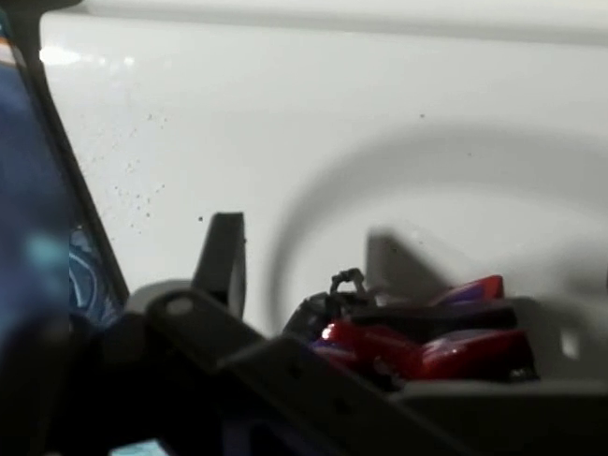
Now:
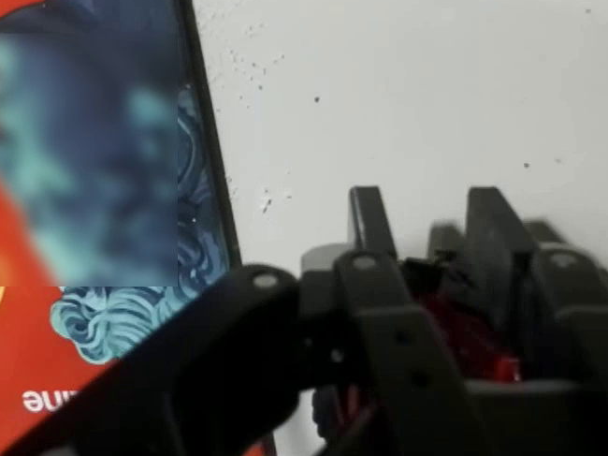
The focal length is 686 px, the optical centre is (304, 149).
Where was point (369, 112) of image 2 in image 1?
[246, 225]
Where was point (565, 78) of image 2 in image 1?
[408, 176]
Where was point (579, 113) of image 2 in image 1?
[426, 204]
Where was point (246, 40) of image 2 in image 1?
[126, 177]
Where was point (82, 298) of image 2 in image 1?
hidden
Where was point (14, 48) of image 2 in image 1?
out of view
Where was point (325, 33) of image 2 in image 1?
[196, 162]
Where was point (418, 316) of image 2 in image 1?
on the gripper
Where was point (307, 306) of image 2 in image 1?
on the gripper
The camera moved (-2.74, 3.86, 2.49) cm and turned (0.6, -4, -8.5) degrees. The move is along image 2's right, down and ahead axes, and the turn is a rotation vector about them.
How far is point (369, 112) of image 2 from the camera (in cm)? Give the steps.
Match in image 1: (246, 225)
Lens distortion: small
Corrected for the turn = (246, 225) rotated by (-0.6, 4, 8.5) degrees = (283, 226)
Disparity in y = 226 − 112 = 114 px
Pixels from centre = 226 − 149 = 77 px
Depth = (focal length × move down − pixels from centre × move ahead) ÷ disparity = (686 × 3.86 − 77 × 2.49) ÷ 114 = (2647.96 − 191.73) ÷ 114 = 2456.23 ÷ 114 = 21.5 cm
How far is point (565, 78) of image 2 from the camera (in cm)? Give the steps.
Match in image 1: (408, 176)
Lens distortion: small
Corrected for the turn = (408, 176) rotated by (-0.6, 4, 8.5) degrees = (452, 202)
Disparity in y = 202 − 78 = 124 px
Pixels from centre = 202 − 149 = 53 px
Depth = (focal length × move down − pixels from centre × move ahead) ÷ disparity = (686 × 3.86 − 53 × 2.49) ÷ 124 = (2647.96 − 131.97) ÷ 124 = 2515.99 ÷ 124 = 20.3 cm
